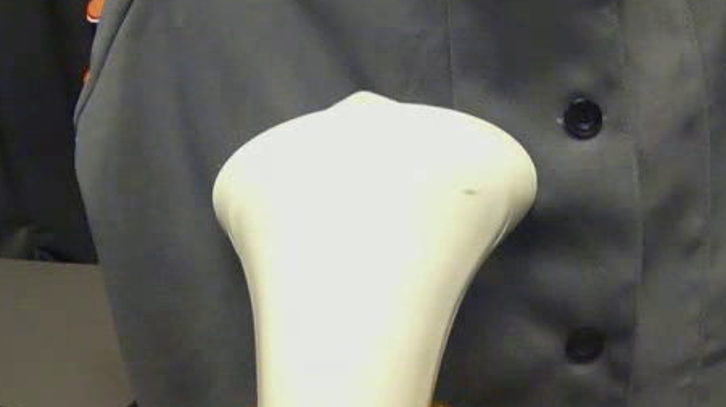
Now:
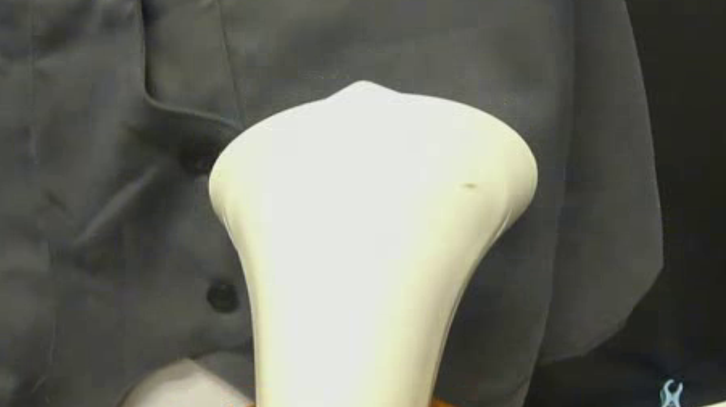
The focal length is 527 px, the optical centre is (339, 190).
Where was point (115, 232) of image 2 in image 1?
out of view
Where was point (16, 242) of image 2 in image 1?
out of view
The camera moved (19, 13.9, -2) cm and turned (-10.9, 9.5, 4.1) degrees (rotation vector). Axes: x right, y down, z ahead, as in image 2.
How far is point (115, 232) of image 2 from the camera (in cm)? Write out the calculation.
Match in image 1: out of view, so can't triangulate
Depth by eye: about 26.1 cm
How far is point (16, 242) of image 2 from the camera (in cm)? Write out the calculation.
Match in image 1: out of view, so can't triangulate
Depth by eye: about 26.8 cm
